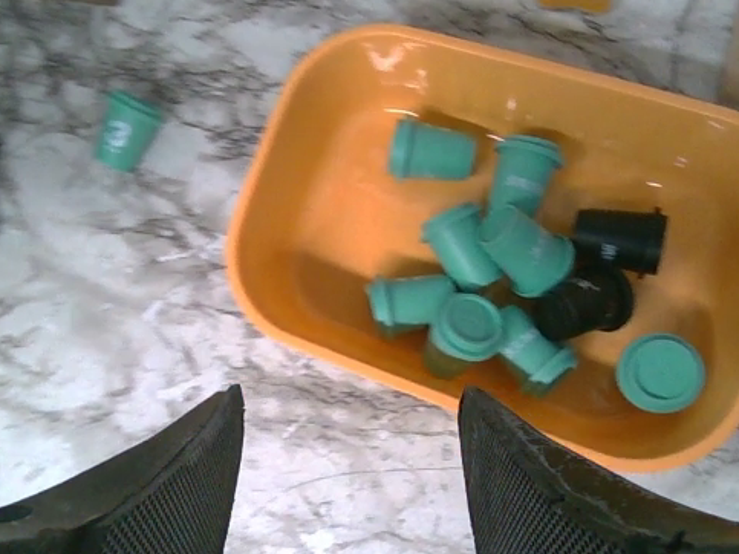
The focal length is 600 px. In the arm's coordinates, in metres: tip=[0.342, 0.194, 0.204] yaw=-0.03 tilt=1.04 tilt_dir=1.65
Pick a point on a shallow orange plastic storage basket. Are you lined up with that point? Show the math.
Shallow orange plastic storage basket: pixel (323, 222)
Where the gripper would land, going straight down: (415, 416)
Error right in the picture ≈ -0.050 m
Error up in the picture ≈ 0.112 m
Picture right, in the arm's axes = (cos(yaw), sin(yaw)) = (cos(-0.03), sin(-0.03)) = (1.000, -0.030)
Picture up, in the arm's axes = (-sin(yaw), cos(yaw)) = (0.030, 1.000)
Move = error right * picture right + error up * picture up = -0.050 * (1.000, -0.030) + 0.112 * (0.030, 1.000) = (-0.047, 0.114) m
Goal = tip + move = (0.342, 0.194) + (-0.047, 0.114) = (0.295, 0.308) m
Length of the move = sqrt((-0.047)^2 + 0.114^2) = 0.123 m
Lined up (within 0.02 m)? 0.123 >= 0.02, so no
